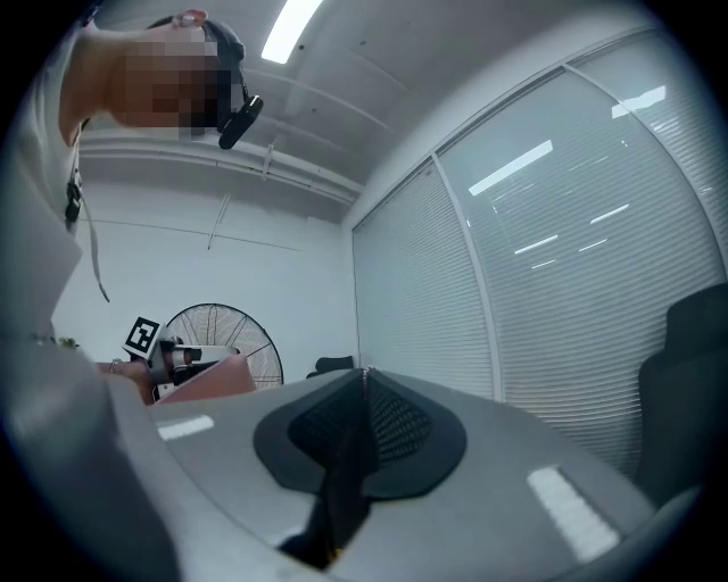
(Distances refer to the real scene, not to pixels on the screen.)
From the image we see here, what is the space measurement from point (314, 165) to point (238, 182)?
0.93 m

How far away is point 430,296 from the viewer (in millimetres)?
947

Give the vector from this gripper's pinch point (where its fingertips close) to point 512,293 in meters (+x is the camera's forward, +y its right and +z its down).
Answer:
(0.487, 0.615, -0.023)

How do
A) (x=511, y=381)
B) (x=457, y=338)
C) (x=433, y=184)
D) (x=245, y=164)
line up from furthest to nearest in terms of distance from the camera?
(x=245, y=164), (x=433, y=184), (x=457, y=338), (x=511, y=381)

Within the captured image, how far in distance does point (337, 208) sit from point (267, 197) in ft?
2.83

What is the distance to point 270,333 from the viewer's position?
130.8 cm

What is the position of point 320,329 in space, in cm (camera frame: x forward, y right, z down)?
(155.5, -44.3, 39.9)

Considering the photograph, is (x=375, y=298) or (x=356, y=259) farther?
(x=356, y=259)

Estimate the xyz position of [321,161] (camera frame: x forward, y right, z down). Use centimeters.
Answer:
(182.3, -57.3, -155.6)

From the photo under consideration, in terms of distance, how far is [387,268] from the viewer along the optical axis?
128.2cm

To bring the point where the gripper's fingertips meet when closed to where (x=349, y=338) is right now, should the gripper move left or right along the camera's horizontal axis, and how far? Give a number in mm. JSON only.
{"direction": "left", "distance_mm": 159}

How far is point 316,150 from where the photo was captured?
1.72 metres

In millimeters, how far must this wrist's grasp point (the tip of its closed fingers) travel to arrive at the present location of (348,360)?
1472

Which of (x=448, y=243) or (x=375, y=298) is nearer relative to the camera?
(x=448, y=243)

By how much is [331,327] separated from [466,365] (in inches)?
47.96

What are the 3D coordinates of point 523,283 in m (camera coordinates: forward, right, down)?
(0.557, 0.638, -0.013)

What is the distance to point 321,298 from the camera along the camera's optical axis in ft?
5.37

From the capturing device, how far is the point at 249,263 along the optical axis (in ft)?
4.45

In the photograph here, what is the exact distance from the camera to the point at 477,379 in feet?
2.17

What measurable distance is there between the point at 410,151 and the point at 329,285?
1.43 m

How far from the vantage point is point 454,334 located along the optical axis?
79.7cm

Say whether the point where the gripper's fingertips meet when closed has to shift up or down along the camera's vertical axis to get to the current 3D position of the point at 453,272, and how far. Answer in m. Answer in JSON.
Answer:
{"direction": "up", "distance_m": 0.129}

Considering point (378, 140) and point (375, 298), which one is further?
point (378, 140)

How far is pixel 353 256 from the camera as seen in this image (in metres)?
1.71

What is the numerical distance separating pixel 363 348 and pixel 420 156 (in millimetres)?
1601

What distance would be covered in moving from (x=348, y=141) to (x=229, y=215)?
159.2 centimetres

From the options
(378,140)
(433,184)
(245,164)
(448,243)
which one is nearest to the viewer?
(448,243)
